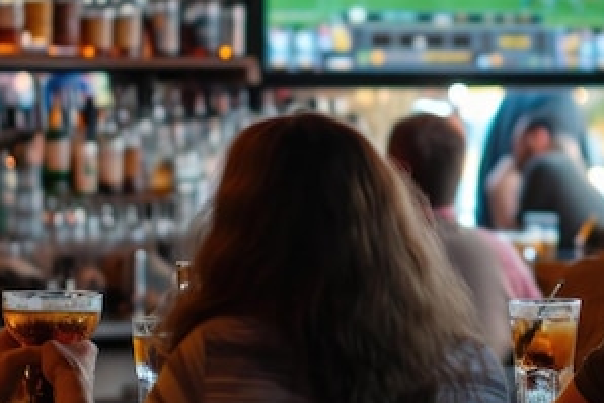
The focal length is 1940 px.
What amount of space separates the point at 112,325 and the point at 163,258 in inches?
18.6

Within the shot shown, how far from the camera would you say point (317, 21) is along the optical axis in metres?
6.79

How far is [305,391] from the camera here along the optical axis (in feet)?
7.60

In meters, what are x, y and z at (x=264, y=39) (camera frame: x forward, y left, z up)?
(6.78, 0.13, 0.57)

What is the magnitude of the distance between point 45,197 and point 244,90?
32.2 inches

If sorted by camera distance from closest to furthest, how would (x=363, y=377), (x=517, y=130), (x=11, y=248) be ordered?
(x=363, y=377)
(x=11, y=248)
(x=517, y=130)

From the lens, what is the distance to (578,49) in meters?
7.00

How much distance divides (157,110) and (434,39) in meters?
1.02

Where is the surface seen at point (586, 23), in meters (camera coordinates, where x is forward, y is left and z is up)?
(7.02, -1.04, 0.65)

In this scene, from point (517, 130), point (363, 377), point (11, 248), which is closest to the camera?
point (363, 377)

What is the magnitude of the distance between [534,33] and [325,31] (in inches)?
30.5

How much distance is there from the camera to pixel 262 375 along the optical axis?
7.62ft

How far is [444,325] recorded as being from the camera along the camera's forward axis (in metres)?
2.39

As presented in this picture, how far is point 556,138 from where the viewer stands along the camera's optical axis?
8632 mm

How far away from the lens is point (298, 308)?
2.32 meters

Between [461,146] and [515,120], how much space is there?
3.67 metres

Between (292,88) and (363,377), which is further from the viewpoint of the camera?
(292,88)

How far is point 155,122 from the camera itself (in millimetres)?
6947

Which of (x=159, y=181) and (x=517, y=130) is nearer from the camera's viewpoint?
(x=159, y=181)

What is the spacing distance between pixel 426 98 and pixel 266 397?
7.25m

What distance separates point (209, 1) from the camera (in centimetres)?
687

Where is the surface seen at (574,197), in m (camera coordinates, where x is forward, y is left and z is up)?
(8.17, -1.15, 0.02)

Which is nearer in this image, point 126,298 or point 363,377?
point 363,377
